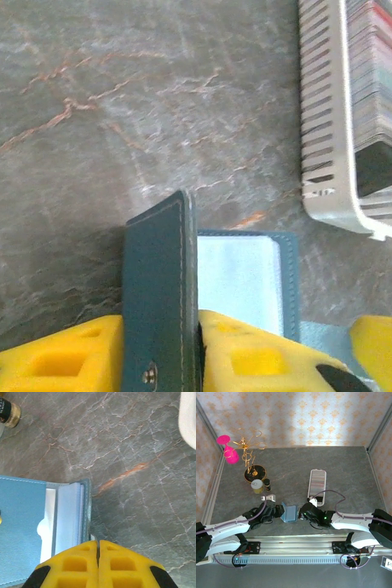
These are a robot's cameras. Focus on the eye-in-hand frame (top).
Give the sideways, vertical and forward/back distances from the fingertips to the card holder at (157, 265). 0.1 centimetres left, then 1.0 centimetres up, then 1.7 centimetres forward
Advance the TCP 6 centimetres along its approach direction: would it remain short of the white tray at (324, 170)? Answer yes or no. Yes
How far ahead of the fingertips is the credit cards at (389, 85), measured along the gripper's pointing direction? Approx. 16.5 centimetres
What horizontal-and-vertical displacement aligns the gripper with the credit cards at (389, 85)? 15.2 centimetres right, then 4.8 centimetres up
